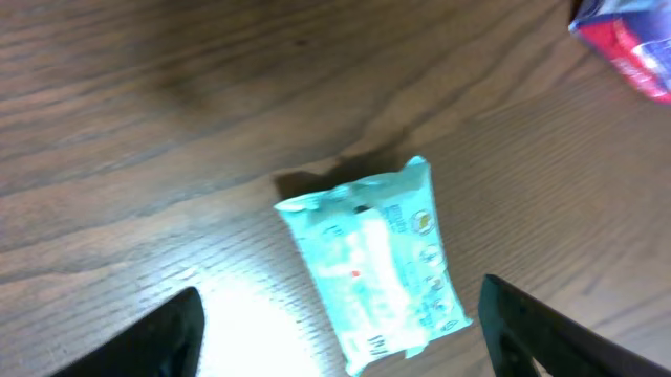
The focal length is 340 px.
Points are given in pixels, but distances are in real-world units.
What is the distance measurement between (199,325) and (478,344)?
23.0 cm

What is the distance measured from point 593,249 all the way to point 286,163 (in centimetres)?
26.3

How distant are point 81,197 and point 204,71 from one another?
0.084 m

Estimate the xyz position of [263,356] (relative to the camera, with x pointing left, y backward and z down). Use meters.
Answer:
(0.042, -0.205, 0.103)

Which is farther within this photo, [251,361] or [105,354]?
[251,361]

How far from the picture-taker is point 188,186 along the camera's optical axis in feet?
0.570

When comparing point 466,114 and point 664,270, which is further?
point 664,270

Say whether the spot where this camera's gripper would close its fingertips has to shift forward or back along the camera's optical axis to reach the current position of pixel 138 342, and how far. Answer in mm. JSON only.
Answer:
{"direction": "back", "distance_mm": 28}

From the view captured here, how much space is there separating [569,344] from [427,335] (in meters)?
0.150

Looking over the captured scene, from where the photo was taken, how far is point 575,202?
0.258 meters

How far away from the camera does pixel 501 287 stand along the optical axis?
84mm

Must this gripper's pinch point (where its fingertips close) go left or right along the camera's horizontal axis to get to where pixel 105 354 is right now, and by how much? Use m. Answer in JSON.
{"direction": "left", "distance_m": 0.041}

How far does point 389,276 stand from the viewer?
0.182 meters

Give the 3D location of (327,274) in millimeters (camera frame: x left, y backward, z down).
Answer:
(3, -181, 47)

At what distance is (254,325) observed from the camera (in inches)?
7.84

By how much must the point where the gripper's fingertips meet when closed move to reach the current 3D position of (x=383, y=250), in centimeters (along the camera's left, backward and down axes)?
(-2.6, -8.0, -0.2)

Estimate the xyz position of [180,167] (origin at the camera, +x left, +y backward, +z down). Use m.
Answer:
(0.077, -0.171, -0.010)

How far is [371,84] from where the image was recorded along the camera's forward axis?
0.631 ft

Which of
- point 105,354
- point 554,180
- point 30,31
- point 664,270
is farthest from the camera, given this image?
point 664,270

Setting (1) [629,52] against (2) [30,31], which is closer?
(2) [30,31]

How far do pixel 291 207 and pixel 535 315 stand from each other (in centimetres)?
12.5

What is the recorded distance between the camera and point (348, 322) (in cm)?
19.2

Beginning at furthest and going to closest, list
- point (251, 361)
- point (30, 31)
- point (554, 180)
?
point (554, 180), point (251, 361), point (30, 31)

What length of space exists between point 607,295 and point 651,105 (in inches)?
6.34

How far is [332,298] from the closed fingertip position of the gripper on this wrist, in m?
0.097

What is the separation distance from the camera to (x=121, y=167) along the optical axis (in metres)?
0.163

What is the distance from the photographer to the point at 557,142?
241 millimetres
